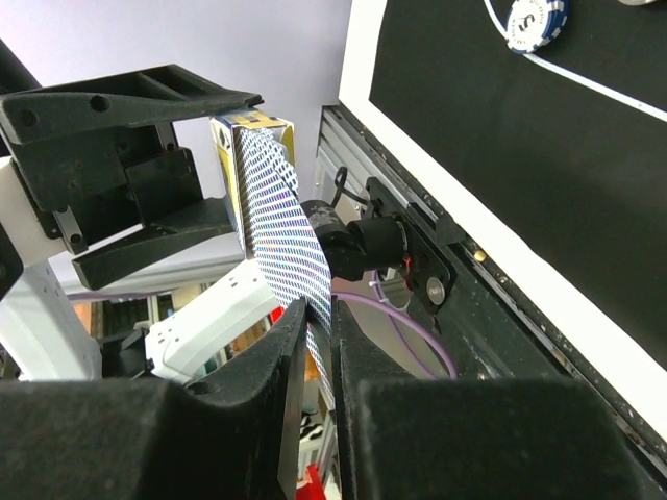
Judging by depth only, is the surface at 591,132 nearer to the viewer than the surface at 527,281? yes
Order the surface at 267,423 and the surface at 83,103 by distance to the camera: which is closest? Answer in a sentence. Between the surface at 267,423 and the surface at 83,103, the one more in the foreground is the surface at 267,423.
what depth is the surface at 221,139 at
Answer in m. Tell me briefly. The surface at 221,139 sits 0.207 m from the camera.
